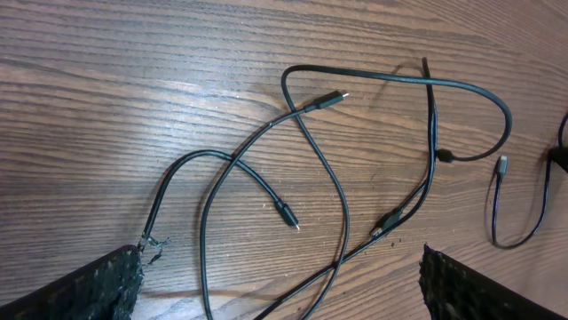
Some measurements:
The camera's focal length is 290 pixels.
Is the small plug near (282, 209) on the gripper's line, within 5 cm? Yes or no?
=> No.
For this image, determine the depth of the small plug near (282, 209). Answer in a sentence.
=> By my estimate, the small plug near (282, 209) is 25.7 cm from the camera.
